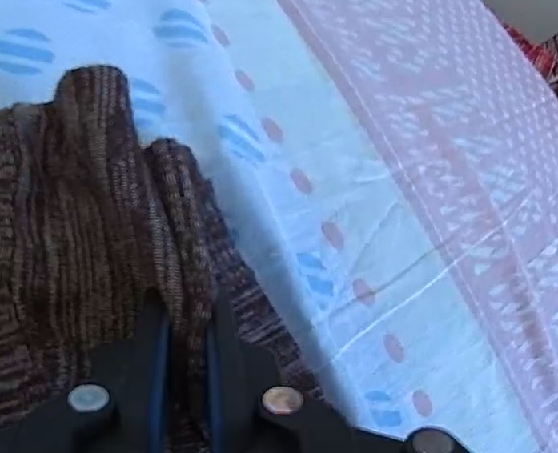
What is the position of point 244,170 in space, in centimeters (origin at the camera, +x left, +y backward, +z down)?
(1.6, -22.3, -2.5)

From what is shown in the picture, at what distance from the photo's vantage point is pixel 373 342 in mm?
222

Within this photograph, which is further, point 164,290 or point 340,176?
point 340,176

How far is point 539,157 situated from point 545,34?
5.393 ft

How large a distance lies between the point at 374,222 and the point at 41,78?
180 mm

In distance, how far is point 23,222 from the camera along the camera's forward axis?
0.414 ft

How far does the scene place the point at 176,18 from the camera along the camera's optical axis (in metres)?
0.247

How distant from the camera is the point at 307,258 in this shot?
0.224 m

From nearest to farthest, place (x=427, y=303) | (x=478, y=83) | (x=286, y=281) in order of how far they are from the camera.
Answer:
(x=286, y=281), (x=427, y=303), (x=478, y=83)

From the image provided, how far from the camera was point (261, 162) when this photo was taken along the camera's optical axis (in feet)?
0.768

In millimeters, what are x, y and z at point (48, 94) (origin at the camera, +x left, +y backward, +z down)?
(98, -189, -57)

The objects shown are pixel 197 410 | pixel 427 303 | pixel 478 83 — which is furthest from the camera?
pixel 478 83

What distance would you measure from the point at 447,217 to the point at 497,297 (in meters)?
0.060

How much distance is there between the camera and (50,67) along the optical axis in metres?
0.194

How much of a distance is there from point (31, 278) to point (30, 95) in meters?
0.101

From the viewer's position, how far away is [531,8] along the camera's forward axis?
1.625 m

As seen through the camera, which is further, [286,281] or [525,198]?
[525,198]

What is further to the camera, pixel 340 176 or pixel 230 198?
pixel 340 176

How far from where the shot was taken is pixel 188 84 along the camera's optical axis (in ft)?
0.758

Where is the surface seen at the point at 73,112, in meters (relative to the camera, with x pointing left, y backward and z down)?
(0.056, -0.123, -0.031)

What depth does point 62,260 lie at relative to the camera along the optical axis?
0.402 feet

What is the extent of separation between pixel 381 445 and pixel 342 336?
0.465 feet

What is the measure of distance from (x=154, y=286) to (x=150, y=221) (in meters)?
0.015
